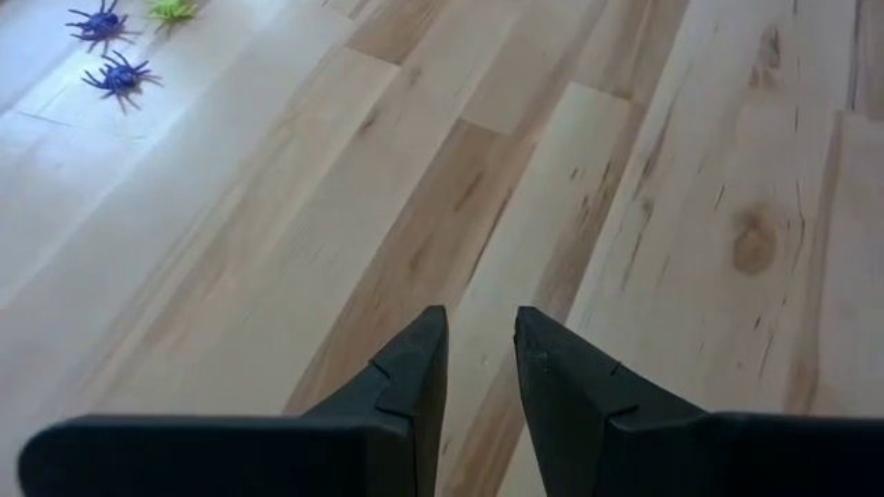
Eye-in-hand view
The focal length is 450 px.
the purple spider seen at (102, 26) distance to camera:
26.5 cm.
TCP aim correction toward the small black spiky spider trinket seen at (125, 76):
19.1 cm to the left, 6.3 cm up.
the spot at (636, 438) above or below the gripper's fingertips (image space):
Below.
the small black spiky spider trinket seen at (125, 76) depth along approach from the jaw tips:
17.1 cm.
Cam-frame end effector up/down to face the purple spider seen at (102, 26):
Up.
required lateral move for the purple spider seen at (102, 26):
Left.
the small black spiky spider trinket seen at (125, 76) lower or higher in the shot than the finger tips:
Higher.
